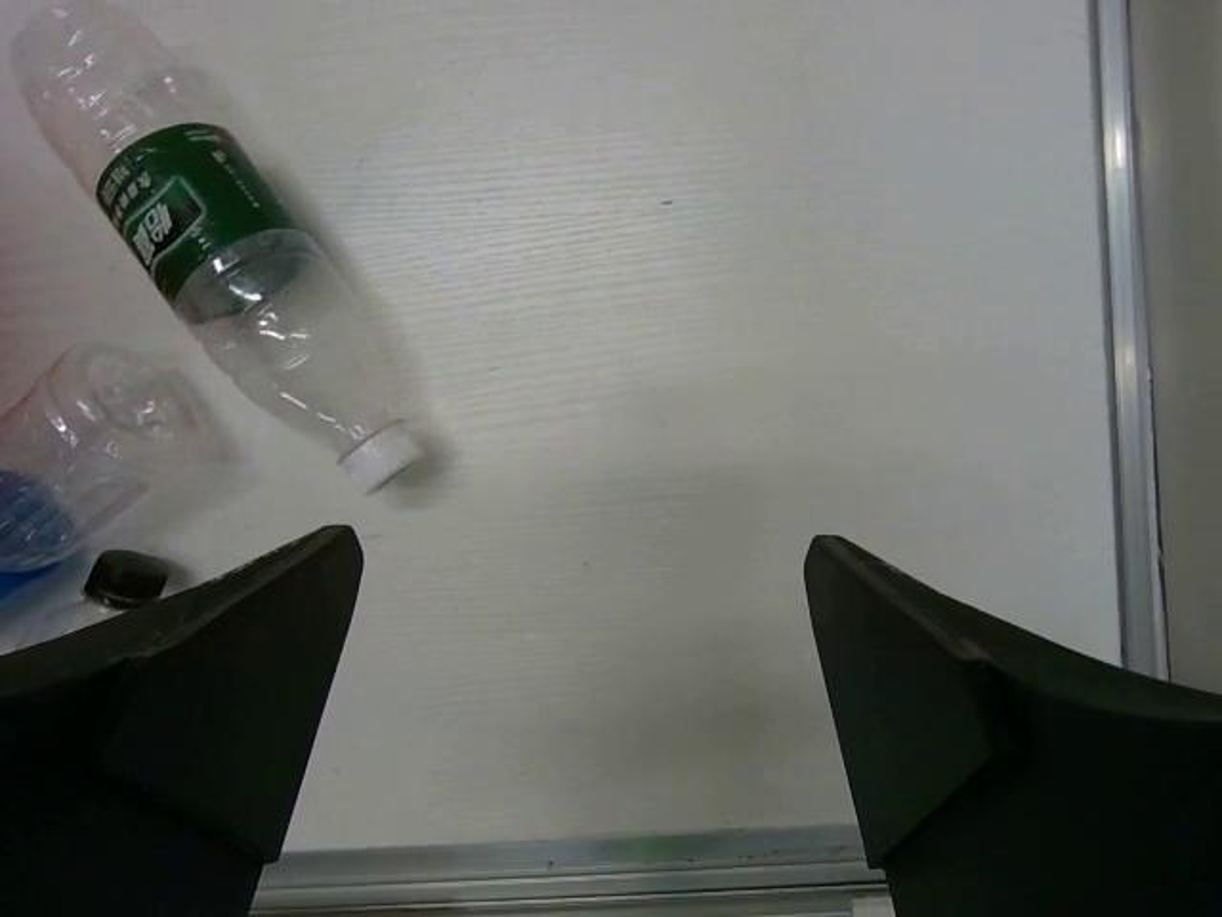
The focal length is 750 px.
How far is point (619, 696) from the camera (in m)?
0.360
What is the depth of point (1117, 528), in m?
0.347
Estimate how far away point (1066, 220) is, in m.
0.337
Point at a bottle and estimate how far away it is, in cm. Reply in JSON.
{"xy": [121, 109], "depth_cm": 31.1}
